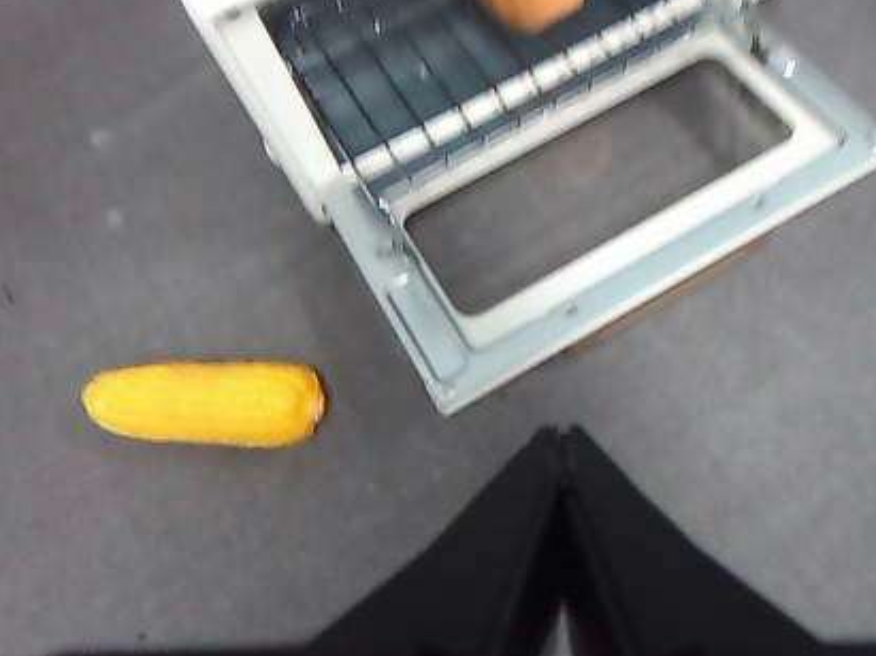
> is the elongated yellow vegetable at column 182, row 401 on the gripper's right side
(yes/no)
No.
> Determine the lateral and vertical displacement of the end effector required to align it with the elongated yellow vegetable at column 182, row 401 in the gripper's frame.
Shift 20.2 cm left and 17.9 cm down.
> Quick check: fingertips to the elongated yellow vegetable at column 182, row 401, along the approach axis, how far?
Close to 35.3 cm.
